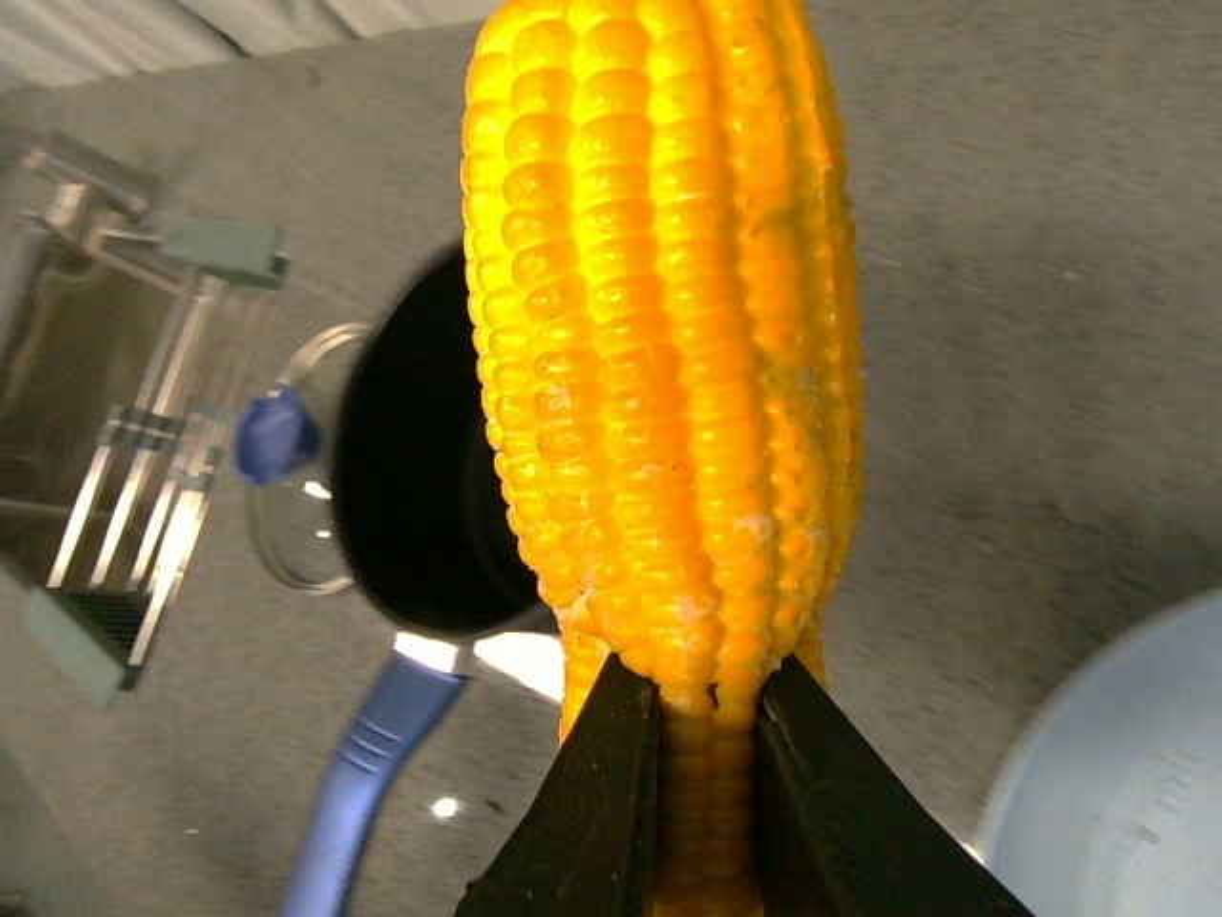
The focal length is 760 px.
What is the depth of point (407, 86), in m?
0.55
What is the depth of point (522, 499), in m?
0.09
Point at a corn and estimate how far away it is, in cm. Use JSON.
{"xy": [659, 237], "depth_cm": 8.0}
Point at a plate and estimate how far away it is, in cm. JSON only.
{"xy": [1100, 826], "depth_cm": 23.0}
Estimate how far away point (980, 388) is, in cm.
28.3
